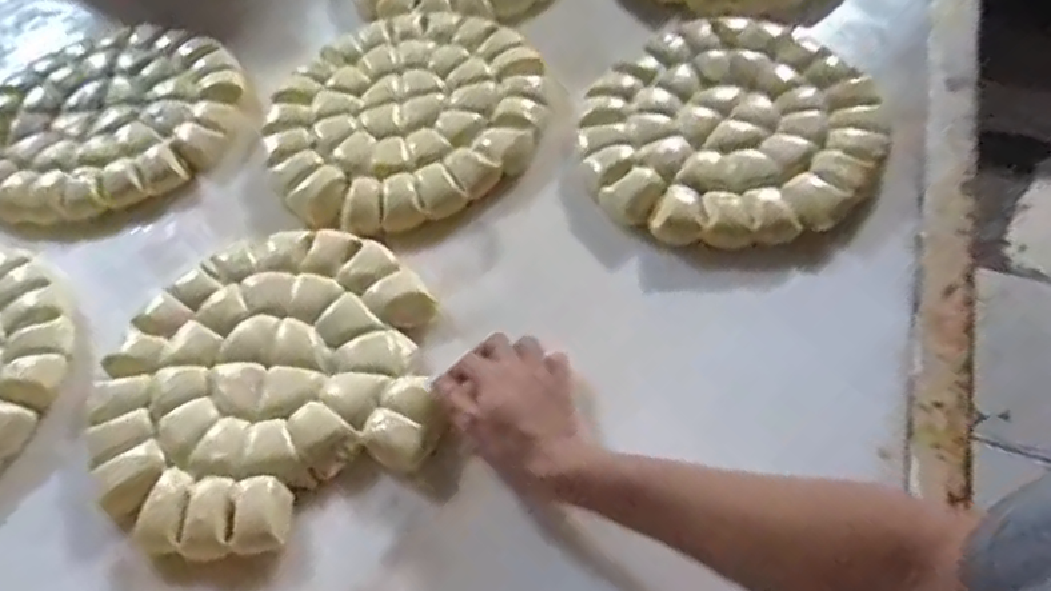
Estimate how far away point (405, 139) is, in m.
0.758
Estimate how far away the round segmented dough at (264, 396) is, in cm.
61.6
